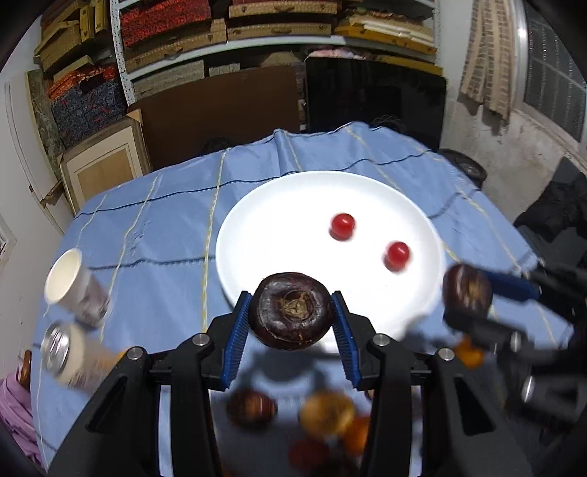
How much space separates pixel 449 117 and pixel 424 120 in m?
0.299

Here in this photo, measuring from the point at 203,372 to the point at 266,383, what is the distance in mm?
137

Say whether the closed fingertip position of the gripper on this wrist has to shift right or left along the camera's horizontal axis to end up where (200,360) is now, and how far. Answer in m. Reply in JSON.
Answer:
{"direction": "left", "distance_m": 0.031}

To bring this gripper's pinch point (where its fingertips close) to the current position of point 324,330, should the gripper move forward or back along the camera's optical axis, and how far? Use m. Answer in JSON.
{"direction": "back", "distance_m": 0.031}

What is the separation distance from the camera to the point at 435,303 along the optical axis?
0.208 meters

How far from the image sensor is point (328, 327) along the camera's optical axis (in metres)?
0.102

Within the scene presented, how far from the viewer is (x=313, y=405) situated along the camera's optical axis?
129 millimetres

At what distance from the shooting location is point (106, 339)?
18.7cm

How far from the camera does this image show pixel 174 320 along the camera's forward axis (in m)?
0.212

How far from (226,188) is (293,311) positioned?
1.043 feet

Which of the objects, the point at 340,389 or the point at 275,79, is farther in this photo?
the point at 275,79

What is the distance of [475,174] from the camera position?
0.965 m

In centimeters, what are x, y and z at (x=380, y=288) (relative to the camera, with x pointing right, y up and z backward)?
(9.5, -4.9, -22.2)

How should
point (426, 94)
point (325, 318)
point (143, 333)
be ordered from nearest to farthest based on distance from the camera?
point (325, 318) → point (143, 333) → point (426, 94)

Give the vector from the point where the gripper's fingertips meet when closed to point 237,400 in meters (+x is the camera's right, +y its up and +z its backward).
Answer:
(-0.041, -0.089, -0.012)

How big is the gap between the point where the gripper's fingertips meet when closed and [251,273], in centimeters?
11.9

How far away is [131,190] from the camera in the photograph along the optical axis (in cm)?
41.0

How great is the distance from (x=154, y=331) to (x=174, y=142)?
1.095 metres

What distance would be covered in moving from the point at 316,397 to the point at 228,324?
103mm

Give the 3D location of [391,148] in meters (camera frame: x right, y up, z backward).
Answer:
(0.232, 0.216, -0.452)

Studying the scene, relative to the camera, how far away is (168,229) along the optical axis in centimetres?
31.3

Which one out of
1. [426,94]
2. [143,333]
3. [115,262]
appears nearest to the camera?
[143,333]

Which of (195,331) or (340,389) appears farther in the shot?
(195,331)

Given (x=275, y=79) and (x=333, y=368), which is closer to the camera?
(x=333, y=368)

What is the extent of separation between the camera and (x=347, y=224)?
0.847 feet

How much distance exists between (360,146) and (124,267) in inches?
19.03

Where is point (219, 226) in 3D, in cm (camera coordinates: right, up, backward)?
(-10.0, 2.1, -30.8)
